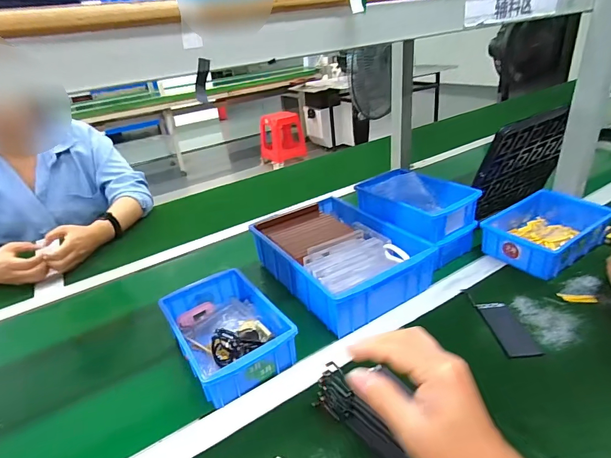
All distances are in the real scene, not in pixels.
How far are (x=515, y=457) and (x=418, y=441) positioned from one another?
0.071 m

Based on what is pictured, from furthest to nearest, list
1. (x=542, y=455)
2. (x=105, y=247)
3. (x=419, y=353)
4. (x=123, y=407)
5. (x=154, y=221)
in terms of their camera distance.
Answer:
(x=154, y=221)
(x=105, y=247)
(x=123, y=407)
(x=542, y=455)
(x=419, y=353)

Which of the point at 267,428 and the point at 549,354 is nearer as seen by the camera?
the point at 267,428

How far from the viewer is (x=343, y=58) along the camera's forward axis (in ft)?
4.789

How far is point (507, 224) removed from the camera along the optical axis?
0.741 m

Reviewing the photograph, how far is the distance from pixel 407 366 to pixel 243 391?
0.903 feet

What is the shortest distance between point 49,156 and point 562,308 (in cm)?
114.3

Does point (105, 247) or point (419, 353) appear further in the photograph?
point (105, 247)

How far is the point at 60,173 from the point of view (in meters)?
0.975

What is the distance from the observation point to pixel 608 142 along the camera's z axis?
4.654ft

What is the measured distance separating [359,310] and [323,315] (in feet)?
0.179

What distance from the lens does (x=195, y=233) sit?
100.7 centimetres

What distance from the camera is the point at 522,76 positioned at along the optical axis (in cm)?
193.7

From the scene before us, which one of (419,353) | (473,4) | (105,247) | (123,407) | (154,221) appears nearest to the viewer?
(419,353)

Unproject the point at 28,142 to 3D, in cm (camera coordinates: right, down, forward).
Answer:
(-76.0, -23.6, 103.0)

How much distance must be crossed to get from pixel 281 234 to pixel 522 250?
1.379 feet

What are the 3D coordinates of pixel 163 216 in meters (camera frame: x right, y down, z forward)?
(-0.387, -0.033, 1.022)

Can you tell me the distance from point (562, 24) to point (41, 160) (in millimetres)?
2153

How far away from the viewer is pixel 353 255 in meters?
0.614

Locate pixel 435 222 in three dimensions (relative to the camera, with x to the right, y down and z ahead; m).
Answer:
(0.217, -0.011, 0.627)

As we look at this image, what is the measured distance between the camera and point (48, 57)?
1.078m

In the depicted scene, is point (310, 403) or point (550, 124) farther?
point (550, 124)

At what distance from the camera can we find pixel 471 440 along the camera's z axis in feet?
0.819
